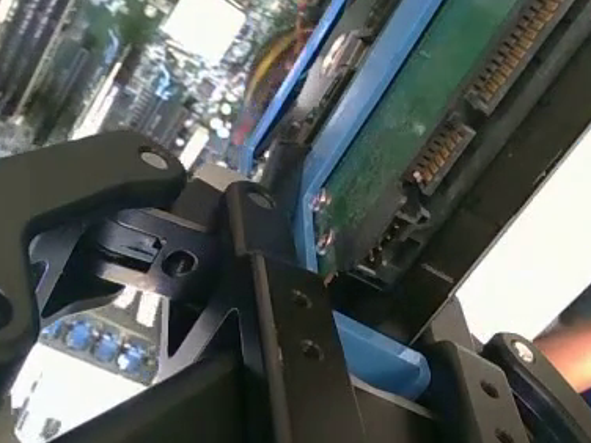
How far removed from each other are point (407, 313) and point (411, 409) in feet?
0.067

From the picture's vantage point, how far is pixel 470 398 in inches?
3.71

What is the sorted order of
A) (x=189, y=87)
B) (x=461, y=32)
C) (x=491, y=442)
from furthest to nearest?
(x=189, y=87) → (x=461, y=32) → (x=491, y=442)

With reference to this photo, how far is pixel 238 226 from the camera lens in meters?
0.109

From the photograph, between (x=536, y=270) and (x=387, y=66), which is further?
(x=536, y=270)

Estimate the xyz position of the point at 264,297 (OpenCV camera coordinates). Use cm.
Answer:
(-0.4, 1.1, 8.9)

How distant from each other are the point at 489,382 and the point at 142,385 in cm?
36.2

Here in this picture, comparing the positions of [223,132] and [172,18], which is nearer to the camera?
[172,18]

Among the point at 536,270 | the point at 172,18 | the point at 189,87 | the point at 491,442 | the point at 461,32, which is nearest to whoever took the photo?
the point at 491,442

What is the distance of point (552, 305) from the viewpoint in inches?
25.13

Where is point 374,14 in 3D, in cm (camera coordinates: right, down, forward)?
(2.0, -5.1, 15.4)

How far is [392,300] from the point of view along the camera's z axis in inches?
4.48

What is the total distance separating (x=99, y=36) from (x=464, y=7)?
15.31 inches

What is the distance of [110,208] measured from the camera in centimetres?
9.8

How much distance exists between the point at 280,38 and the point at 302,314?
1.114 ft

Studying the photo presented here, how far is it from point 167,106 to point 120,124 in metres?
0.040

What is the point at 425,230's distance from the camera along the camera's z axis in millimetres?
109

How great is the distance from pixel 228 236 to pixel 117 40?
1.271ft

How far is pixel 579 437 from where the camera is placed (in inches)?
4.04

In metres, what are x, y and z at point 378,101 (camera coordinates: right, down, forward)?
(0.017, -0.025, 0.129)

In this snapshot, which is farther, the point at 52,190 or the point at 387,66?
the point at 387,66

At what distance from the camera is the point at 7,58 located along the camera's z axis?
0.451 metres

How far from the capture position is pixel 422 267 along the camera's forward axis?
111 mm
